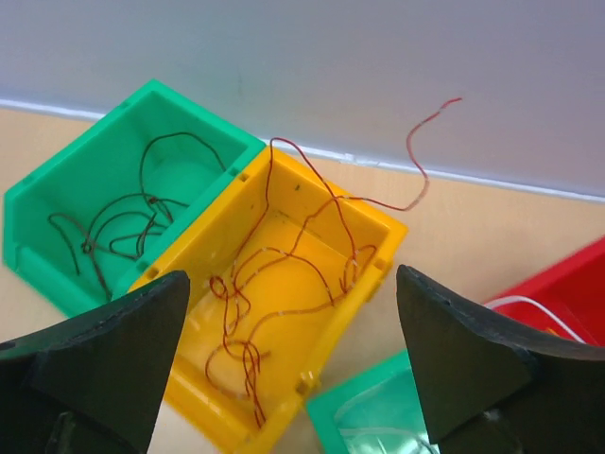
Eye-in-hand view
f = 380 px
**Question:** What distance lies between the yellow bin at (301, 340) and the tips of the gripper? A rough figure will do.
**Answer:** about 0.15 m

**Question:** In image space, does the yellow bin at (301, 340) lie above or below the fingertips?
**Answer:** below

